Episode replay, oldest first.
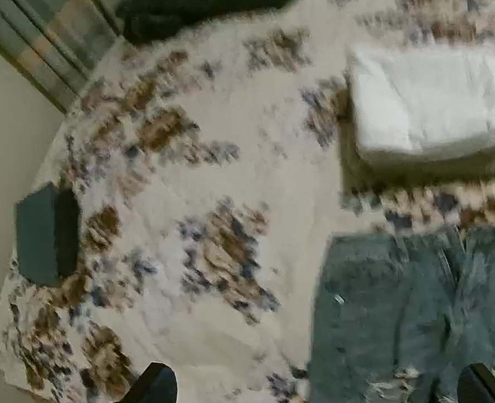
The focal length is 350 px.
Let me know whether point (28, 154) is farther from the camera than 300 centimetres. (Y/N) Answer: N
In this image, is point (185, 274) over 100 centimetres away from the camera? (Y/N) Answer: N
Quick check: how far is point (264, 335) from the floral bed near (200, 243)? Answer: The distance is about 25.5 centimetres.
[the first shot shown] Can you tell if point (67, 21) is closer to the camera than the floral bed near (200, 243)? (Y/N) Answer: N
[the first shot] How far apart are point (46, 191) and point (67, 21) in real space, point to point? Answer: They're about 123.3 centimetres apart.
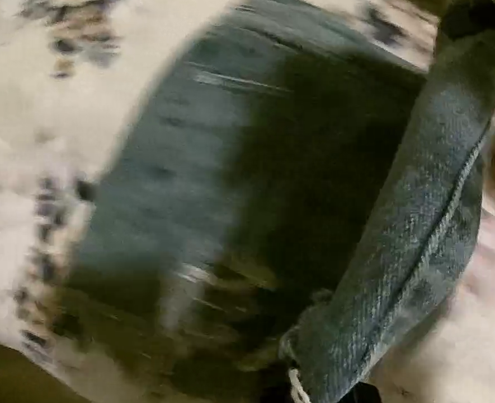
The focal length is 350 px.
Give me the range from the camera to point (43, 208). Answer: 30.1 centimetres from the camera.
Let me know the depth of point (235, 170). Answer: It's roughly 27.6 centimetres from the lens.
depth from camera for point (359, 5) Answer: Depth: 29.3 centimetres.
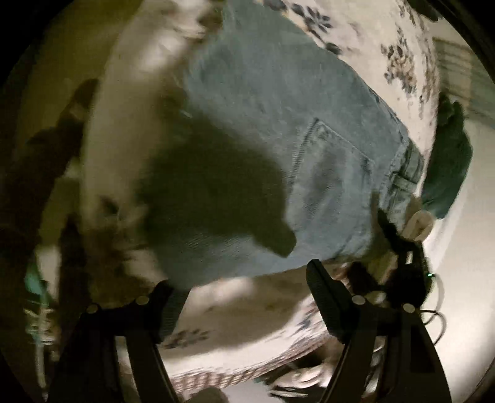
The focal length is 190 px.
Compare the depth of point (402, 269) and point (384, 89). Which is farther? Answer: Point (384, 89), it's more distant.
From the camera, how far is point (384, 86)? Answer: 24.8 centimetres.
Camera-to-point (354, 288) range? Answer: That's 23.2 centimetres.
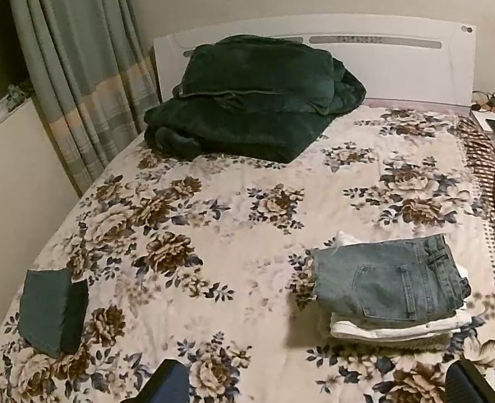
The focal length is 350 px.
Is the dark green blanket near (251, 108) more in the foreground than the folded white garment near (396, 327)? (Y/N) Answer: N
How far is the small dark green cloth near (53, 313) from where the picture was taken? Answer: It's roughly 92.1 centimetres from the lens.
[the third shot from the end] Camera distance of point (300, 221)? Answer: Close to 26.1 centimetres.
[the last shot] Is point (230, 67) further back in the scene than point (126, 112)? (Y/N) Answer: N
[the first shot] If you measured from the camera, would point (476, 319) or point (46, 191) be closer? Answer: Should be point (476, 319).
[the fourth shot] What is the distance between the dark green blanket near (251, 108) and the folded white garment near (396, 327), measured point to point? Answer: It comes to 113.7 centimetres.
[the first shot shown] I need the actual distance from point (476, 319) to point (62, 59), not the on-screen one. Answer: They're about 199.6 centimetres apart.
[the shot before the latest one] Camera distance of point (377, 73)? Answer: I'd estimate 22.5 centimetres.
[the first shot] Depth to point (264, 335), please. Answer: Approximately 60.0 centimetres.
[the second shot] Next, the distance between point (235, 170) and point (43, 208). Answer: 19.8 centimetres
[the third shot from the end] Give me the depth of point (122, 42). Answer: 31.8 centimetres or so.
